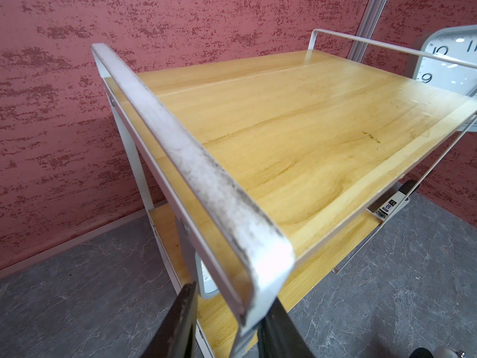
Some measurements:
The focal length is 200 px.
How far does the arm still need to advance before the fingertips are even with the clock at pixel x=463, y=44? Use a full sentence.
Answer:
The approach depth from the fingertips to the clock at pixel x=463, y=44 is about 20cm.
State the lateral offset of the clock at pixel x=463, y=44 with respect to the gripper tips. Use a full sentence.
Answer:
The TCP must translate sideways to align with the clock at pixel x=463, y=44, by 26cm to the right.
